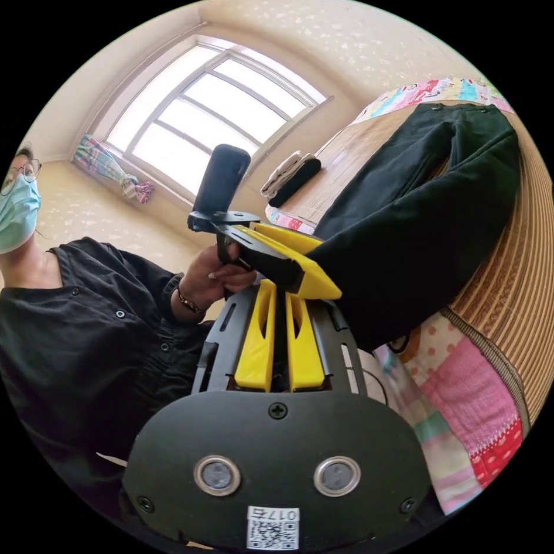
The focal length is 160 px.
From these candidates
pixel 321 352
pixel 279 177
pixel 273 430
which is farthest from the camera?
pixel 279 177

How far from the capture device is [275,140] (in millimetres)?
1544

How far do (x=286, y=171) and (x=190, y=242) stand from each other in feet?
5.07

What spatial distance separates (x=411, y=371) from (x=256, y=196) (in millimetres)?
1967

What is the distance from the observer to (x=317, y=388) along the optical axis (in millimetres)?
56

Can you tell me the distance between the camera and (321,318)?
0.09 metres

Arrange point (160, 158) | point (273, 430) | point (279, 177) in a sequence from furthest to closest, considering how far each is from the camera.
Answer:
point (160, 158) → point (279, 177) → point (273, 430)

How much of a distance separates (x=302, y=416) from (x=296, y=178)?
1030 millimetres

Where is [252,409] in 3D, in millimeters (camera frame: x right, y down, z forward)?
(-8, 43, 42)

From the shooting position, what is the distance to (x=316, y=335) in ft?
0.25

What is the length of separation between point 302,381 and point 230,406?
0.096 ft

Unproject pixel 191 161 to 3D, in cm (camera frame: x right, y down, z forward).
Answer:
(-104.9, -144.0, 158.0)

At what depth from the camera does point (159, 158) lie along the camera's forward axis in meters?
1.44

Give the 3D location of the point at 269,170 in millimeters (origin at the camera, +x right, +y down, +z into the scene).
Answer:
(-80, -1206, 1651)

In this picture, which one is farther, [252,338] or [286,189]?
[286,189]

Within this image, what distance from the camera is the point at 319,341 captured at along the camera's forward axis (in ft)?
0.24

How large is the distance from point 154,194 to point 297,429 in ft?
7.78

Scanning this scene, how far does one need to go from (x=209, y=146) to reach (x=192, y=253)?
1356 millimetres

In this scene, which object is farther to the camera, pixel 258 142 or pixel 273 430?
pixel 258 142

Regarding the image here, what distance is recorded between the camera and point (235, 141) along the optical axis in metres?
1.58

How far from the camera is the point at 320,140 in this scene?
59.76 inches

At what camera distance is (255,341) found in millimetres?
73

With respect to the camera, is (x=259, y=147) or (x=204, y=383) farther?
(x=259, y=147)
